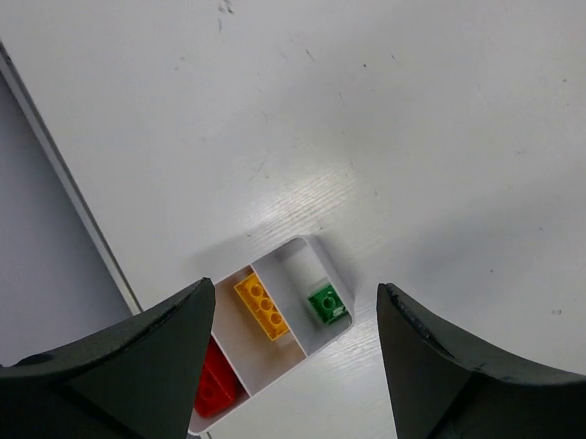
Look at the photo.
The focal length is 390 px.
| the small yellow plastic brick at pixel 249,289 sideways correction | Left by 53 mm. |
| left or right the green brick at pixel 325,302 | Right. |
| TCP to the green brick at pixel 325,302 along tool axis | 123 mm. |
